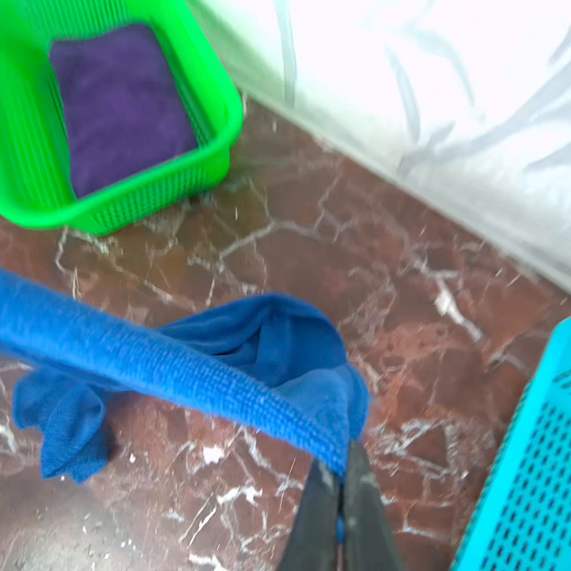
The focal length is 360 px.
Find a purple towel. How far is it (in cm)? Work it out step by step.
Location: (128, 124)
Edges: (65, 120), (174, 84)
Span in the image = √((174 - 65)² + (120 - 84)²) = 115 px
True span ≈ 14.4 cm
Distance from the camera = focal length × true span / span in the image = 360 × 14.4 / 115 = 45.1 cm
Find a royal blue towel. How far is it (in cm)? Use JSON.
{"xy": [260, 368], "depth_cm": 38.0}
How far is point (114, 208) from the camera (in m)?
0.404
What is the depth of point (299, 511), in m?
0.070
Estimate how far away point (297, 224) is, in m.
0.468
